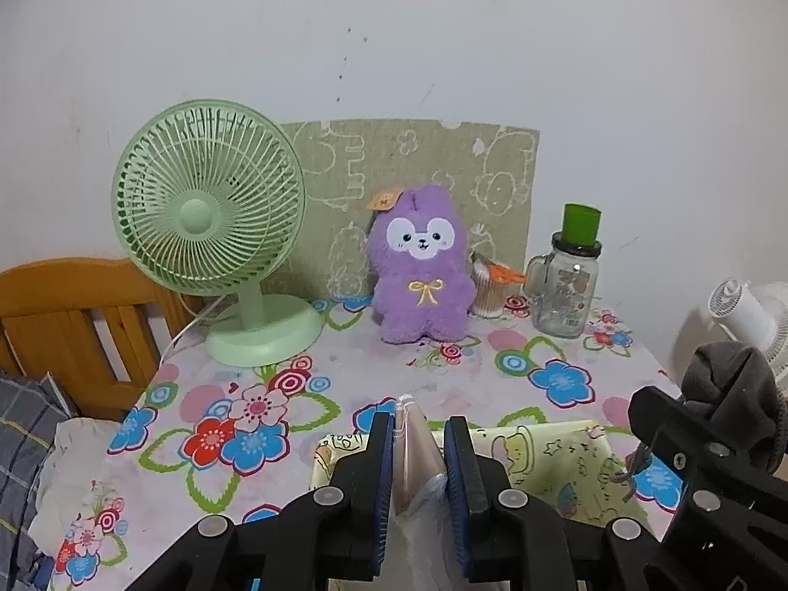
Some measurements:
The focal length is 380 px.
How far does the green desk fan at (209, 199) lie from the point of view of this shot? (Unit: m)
About 0.299 meters.
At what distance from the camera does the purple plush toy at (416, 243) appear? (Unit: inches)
Approximately 19.0 inches.
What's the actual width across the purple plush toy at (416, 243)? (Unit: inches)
Something like 4.8 inches.
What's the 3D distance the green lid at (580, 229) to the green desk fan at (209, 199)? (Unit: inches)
17.1 inches or so.
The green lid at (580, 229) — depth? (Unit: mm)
The camera is 450 millimeters from the green lid at (580, 229).
